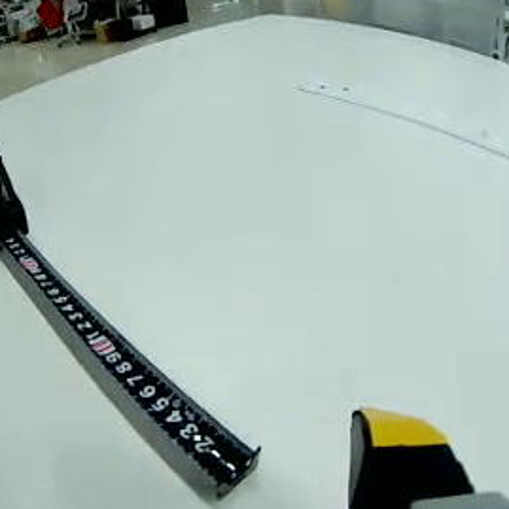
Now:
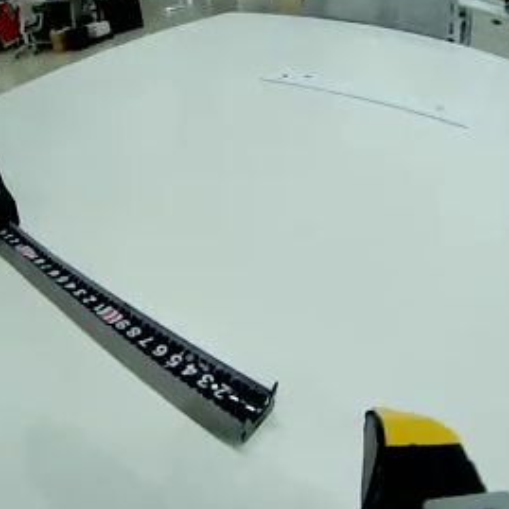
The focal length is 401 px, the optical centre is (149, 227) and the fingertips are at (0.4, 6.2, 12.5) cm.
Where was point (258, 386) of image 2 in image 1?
[241, 445]
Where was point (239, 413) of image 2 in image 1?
[217, 471]
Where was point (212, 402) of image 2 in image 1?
[192, 456]
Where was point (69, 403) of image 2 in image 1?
[51, 434]
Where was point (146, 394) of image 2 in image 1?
[130, 436]
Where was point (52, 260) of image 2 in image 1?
[53, 276]
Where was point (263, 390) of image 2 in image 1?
[246, 450]
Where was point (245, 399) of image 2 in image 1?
[227, 457]
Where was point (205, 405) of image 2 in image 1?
[184, 458]
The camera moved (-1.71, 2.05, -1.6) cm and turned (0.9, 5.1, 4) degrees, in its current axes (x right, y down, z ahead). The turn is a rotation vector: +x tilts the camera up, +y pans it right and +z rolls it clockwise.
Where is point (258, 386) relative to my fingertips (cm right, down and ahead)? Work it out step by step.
In image 1: (241, 445)
Lens distortion: too large to triangulate
Depth ≈ 16.7 cm
Right of the camera ≈ 4.9 cm
Down from the camera ≈ 7.2 cm
From the fingertips = (right, down, depth) - fingertips = (4.9, 7.2, 16.7) - (0.4, 6.2, 12.5) = (4.5, 1.0, 4.2) cm
Between the fingers? no
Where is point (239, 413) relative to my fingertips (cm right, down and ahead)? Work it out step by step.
In image 1: (217, 471)
Lens distortion: too large to triangulate
Depth ≈ 15.8 cm
Right of the camera ≈ 3.9 cm
Down from the camera ≈ 8.1 cm
From the fingertips = (right, down, depth) - fingertips = (3.9, 8.1, 15.8) - (0.4, 6.2, 12.5) = (3.5, 1.9, 3.3) cm
Between the fingers? no
